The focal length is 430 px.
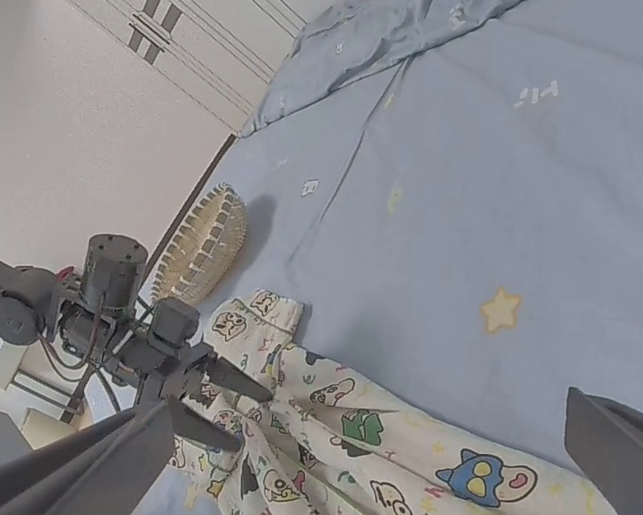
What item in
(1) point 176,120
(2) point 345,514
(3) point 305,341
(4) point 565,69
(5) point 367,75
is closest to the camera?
(2) point 345,514

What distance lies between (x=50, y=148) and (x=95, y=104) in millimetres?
485

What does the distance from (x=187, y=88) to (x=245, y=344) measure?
89.06 inches

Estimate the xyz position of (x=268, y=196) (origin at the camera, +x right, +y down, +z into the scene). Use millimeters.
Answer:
(-107, -120, 842)

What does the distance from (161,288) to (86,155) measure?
279.6 centimetres

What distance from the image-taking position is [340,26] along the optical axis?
100.9 centimetres

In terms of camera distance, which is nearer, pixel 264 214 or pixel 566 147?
pixel 566 147

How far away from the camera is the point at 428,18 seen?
63.6 cm

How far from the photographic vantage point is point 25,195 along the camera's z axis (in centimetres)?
284.9

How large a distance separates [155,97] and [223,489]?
3.464 meters

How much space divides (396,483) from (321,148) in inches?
23.82

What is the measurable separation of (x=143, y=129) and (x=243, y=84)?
1.580 m

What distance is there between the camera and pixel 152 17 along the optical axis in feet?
6.093

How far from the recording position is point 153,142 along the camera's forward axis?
3.318 m

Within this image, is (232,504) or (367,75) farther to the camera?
(367,75)

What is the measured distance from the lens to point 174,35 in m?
1.925

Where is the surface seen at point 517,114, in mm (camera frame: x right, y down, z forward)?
(202, -145, 397)

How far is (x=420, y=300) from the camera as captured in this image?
37.9 centimetres

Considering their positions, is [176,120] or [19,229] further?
[176,120]

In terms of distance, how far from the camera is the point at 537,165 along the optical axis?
0.343m

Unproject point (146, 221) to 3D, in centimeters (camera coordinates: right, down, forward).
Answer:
(-143.9, -26.8, 338.7)

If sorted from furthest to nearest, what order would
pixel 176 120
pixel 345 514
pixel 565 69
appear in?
pixel 176 120 → pixel 565 69 → pixel 345 514

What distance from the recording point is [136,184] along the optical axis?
3297 mm
